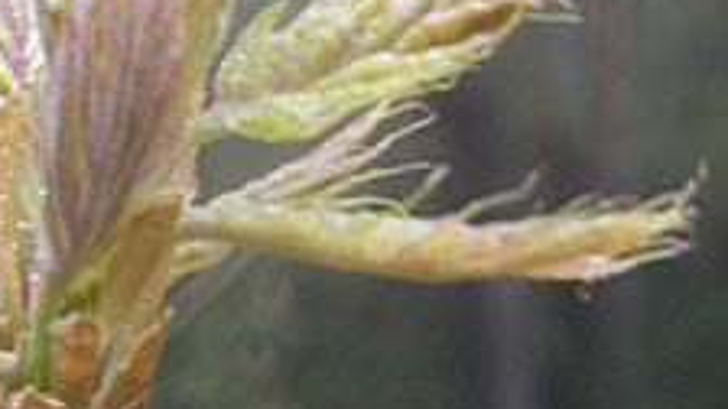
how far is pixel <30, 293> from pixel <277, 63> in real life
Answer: Approximately 2 cm.
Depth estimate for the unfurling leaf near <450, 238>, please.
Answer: Approximately 13 cm.
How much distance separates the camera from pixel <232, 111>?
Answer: Approximately 13 cm.
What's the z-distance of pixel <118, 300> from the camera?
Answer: Approximately 13 cm.
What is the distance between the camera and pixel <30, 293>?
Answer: Approximately 13 cm.
